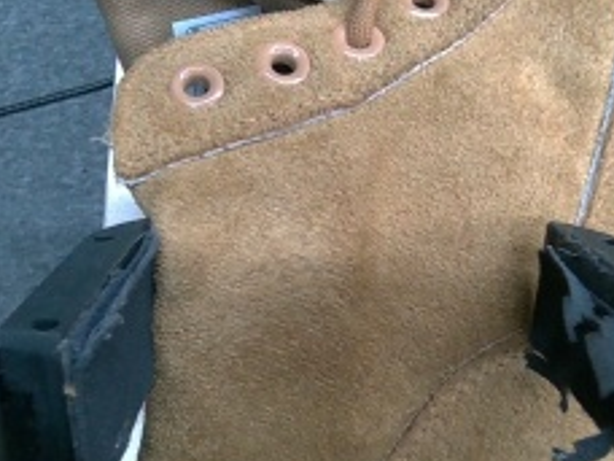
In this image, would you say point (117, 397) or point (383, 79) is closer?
point (117, 397)

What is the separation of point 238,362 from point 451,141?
5.7 cm

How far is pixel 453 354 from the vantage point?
0.358ft

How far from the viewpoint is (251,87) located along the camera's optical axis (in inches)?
4.26

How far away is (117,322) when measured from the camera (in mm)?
74

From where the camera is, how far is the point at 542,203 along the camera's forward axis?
0.113 metres

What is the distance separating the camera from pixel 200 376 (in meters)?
0.095

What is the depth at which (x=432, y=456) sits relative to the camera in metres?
0.107

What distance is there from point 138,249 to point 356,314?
0.040 m

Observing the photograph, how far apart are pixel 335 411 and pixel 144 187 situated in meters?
0.052

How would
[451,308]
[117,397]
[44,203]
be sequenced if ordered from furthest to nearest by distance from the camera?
[44,203]
[451,308]
[117,397]

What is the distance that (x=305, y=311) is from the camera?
104 mm

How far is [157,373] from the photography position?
90 mm

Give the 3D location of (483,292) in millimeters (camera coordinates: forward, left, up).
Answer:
(106, -32, -11)

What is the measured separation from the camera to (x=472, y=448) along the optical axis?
0.353 ft

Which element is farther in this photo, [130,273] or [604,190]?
[604,190]

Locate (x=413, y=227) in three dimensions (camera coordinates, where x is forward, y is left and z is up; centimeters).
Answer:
(10.7, -1.9, 0.0)

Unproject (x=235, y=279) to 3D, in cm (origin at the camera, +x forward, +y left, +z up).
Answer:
(10.3, 1.3, -0.9)

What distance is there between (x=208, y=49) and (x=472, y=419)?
0.084 metres

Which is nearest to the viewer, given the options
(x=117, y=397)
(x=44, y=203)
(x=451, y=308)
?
(x=117, y=397)

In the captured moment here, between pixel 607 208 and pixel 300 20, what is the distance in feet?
0.235

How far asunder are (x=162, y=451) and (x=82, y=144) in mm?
792

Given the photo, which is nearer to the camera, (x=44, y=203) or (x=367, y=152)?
(x=367, y=152)
